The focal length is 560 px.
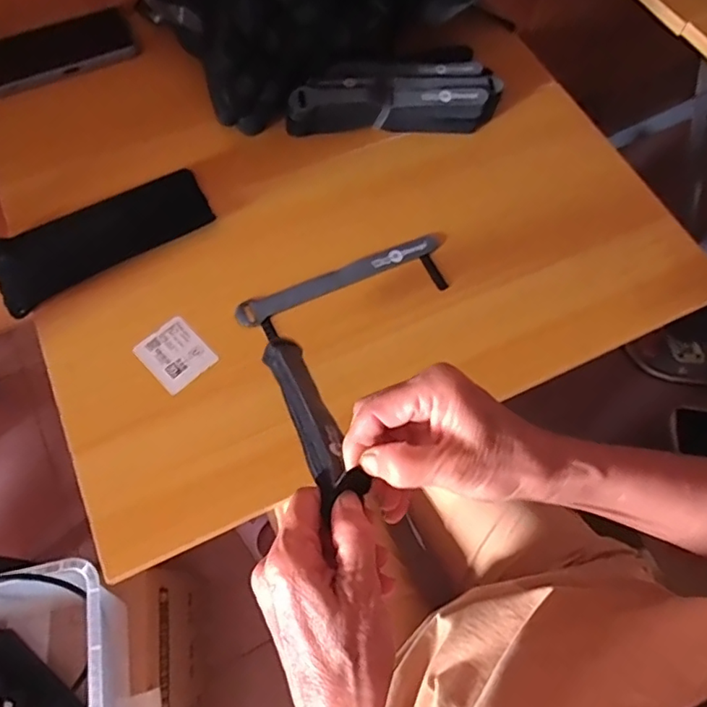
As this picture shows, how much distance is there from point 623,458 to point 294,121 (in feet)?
1.477

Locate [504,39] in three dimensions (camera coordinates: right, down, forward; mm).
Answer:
(177, -368, 653)

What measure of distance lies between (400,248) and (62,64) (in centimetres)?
44.7

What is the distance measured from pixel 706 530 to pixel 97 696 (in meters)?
0.454

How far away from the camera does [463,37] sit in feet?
2.197

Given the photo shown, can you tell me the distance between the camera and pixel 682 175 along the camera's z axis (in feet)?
3.376

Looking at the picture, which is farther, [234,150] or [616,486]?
[234,150]

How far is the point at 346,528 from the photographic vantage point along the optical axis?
265mm

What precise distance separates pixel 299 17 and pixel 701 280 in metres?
0.446

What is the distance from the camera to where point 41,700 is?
53.3 cm

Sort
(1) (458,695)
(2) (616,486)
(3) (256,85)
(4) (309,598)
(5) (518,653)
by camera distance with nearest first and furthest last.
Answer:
(4) (309,598)
(2) (616,486)
(5) (518,653)
(1) (458,695)
(3) (256,85)

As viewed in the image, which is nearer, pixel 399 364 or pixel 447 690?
pixel 447 690

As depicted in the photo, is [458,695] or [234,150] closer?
[458,695]

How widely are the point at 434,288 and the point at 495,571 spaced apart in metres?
0.263

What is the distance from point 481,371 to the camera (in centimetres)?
50.1

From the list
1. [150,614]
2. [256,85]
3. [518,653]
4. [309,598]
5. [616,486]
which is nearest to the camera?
[309,598]

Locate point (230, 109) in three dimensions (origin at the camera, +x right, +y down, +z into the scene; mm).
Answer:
(-125, -248, 567)

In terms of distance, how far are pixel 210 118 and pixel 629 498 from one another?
1.721 feet

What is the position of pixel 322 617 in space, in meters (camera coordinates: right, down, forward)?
(-0.014, 0.117, 0.247)

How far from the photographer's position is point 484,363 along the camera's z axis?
0.502 m

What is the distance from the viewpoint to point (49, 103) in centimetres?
58.6

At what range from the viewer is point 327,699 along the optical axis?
241 millimetres

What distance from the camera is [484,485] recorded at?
0.897ft
